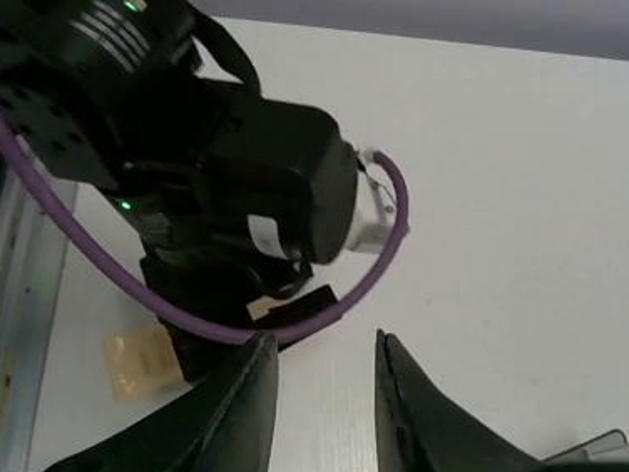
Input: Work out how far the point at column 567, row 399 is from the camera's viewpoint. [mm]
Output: About 518 millimeters.
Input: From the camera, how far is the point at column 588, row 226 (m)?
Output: About 0.61 meters.
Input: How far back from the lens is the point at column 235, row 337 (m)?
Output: About 0.34 meters.
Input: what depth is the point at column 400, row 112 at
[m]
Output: About 0.65 meters.
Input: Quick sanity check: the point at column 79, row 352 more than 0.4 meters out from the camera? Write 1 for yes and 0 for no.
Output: 1
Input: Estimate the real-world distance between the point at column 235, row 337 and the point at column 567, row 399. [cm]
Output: About 32 centimeters.
